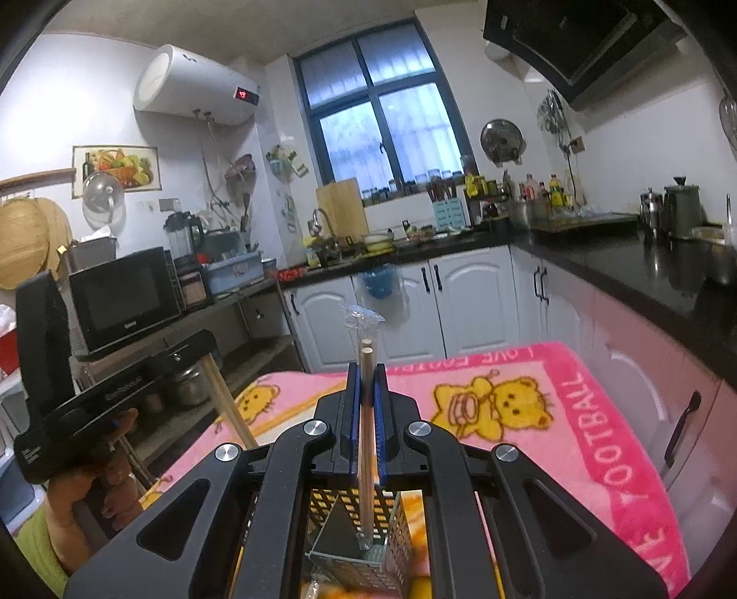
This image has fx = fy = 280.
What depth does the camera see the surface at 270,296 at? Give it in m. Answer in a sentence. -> The depth is 1.62 m.
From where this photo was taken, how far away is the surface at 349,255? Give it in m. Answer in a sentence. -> It's 1.91 m away.
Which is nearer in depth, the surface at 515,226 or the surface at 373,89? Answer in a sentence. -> That would be the surface at 515,226.
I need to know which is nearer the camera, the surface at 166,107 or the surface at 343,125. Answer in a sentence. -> The closer one is the surface at 166,107.
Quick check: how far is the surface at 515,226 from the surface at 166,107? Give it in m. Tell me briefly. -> Around 2.04 m.
